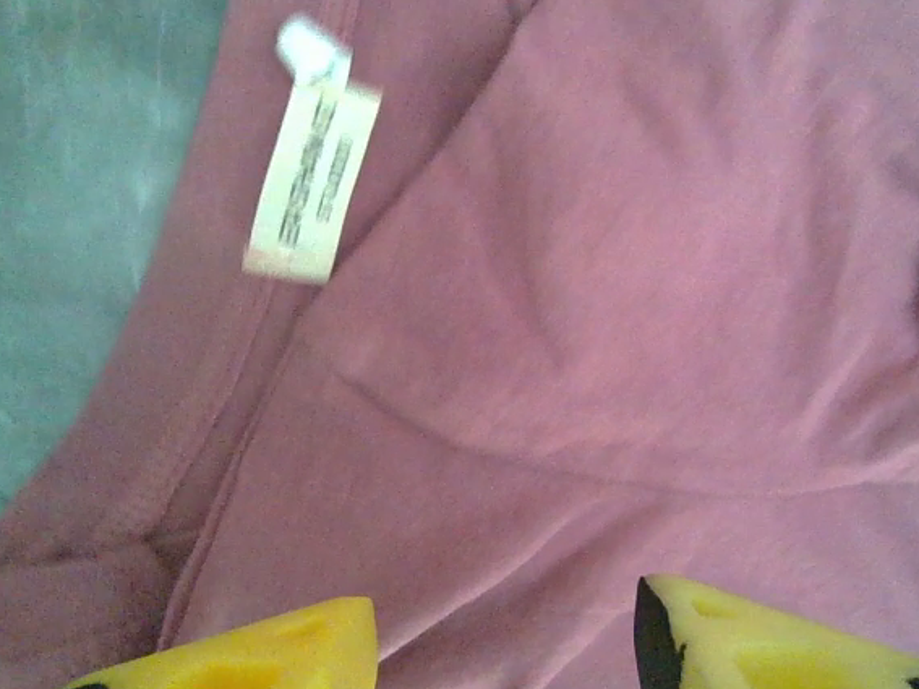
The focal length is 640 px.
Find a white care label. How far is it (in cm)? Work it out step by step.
Location: (315, 172)
Edges: (295, 279), (333, 40)
Span in pixels = √((333 - 295)² + (279 - 40)²) = 242 px
True span ≈ 4.9 cm
Depth = focal length · true span / span in pixels = 640 · 4.9 / 242 = 13.0 cm
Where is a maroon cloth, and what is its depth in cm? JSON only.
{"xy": [634, 308], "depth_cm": 16.0}
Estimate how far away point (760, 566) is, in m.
0.179
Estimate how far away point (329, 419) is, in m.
0.135
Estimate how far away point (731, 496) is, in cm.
17.4
